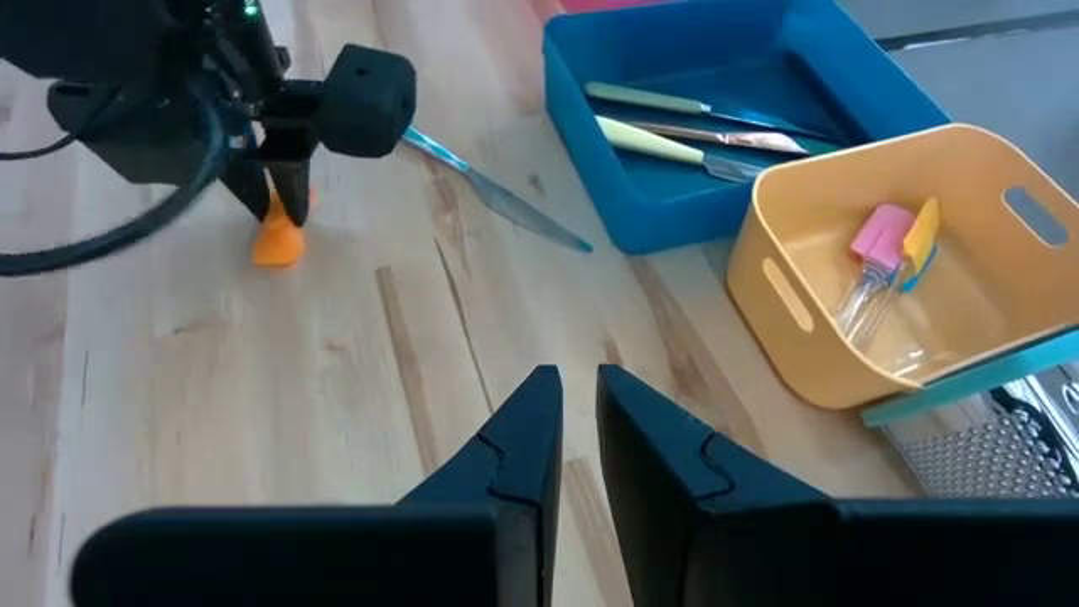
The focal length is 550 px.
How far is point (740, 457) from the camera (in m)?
0.069
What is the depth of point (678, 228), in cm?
35.4
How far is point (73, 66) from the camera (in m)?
0.192
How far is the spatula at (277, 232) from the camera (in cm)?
35.1
